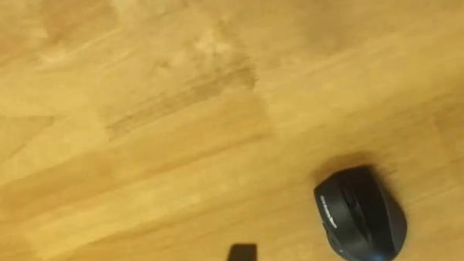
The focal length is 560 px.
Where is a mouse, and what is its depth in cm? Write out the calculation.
Pixel: (363, 218)
Opposite edges: (325, 229), (400, 205)
Apparent span = √((400 − 325)² + (229 − 205)²) = 79 px
Actual span ≈ 6.9 cm
Depth = focal length × actual span ÷ apparent span = 560 × 6.9 ÷ 79 = 48.9 cm
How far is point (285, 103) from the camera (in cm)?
47.4
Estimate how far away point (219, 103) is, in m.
0.47
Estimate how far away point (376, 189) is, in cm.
48.1
